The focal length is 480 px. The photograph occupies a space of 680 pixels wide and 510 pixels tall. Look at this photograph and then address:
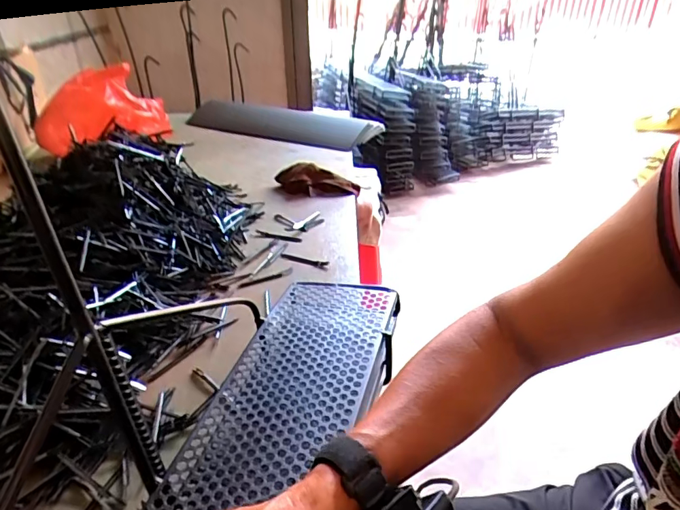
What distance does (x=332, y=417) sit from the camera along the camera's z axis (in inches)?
17.06

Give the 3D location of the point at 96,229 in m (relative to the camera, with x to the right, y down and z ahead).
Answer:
(-0.350, -0.037, 0.685)

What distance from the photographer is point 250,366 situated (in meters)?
0.50

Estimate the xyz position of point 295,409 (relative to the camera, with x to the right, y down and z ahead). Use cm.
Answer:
(-4.2, 14.4, 44.4)

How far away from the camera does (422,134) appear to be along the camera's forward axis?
6.897ft

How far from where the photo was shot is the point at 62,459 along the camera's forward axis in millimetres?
478

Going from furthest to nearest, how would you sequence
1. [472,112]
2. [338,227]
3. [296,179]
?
1. [472,112]
2. [296,179]
3. [338,227]

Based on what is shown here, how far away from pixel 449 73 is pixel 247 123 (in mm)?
1287

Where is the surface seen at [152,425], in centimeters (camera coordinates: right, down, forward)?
(-20.7, 18.8, 52.5)

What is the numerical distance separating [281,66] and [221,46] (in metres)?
0.21

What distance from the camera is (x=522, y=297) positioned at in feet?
1.13

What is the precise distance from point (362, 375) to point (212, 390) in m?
0.20

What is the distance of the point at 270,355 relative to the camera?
0.50m

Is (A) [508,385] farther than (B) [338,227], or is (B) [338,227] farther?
(B) [338,227]

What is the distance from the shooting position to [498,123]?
264.8cm

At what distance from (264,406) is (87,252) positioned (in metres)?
0.39

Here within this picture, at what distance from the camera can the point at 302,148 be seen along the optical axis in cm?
120.7

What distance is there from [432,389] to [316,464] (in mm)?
95

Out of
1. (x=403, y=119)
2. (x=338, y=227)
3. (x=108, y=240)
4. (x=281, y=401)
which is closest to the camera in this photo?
(x=281, y=401)

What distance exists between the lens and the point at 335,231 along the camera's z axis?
0.89 metres

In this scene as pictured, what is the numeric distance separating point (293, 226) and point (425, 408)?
0.60 metres

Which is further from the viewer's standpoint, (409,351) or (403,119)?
(409,351)

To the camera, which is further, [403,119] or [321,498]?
[403,119]
